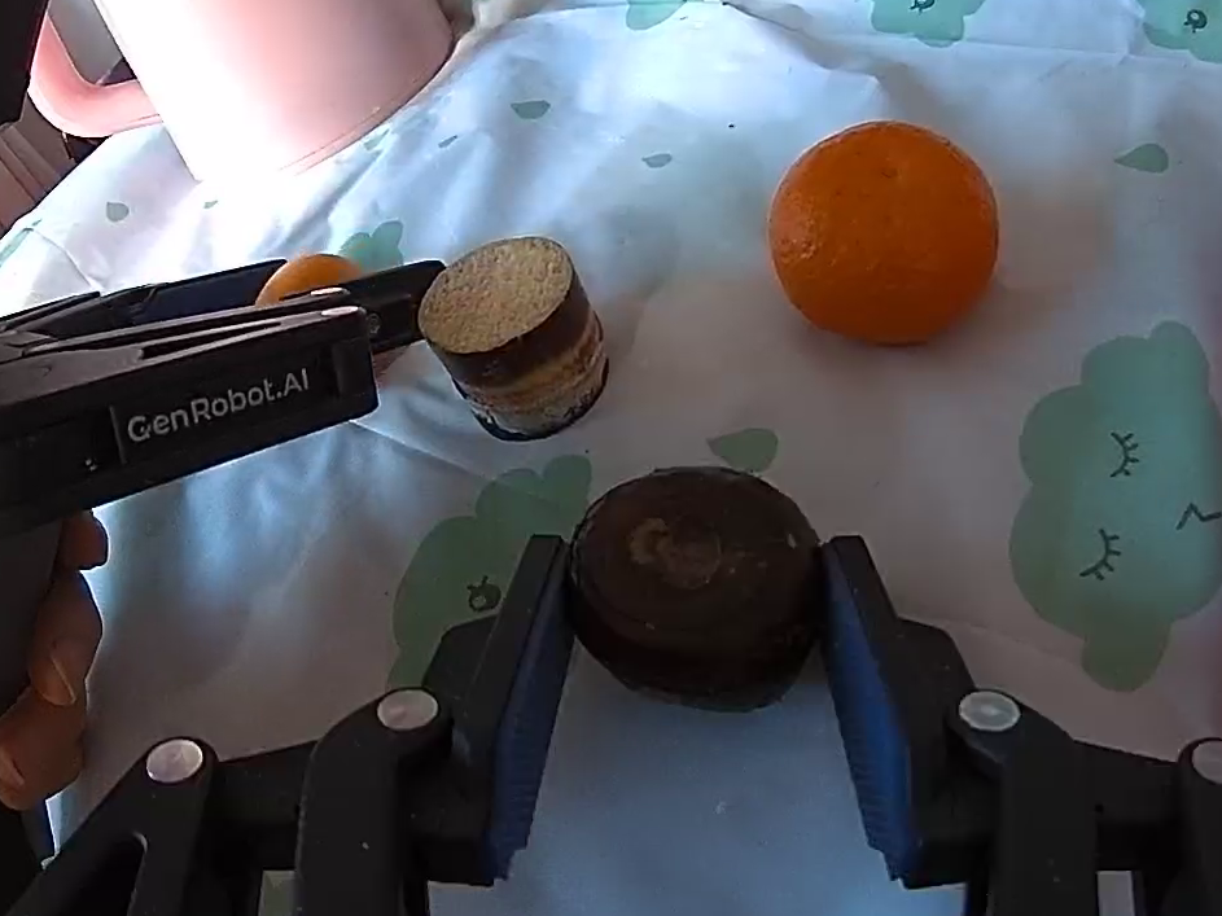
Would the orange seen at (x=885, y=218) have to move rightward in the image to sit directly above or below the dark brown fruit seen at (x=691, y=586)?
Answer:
no
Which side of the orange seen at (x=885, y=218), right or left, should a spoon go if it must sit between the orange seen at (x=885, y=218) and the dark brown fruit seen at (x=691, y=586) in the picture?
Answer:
left
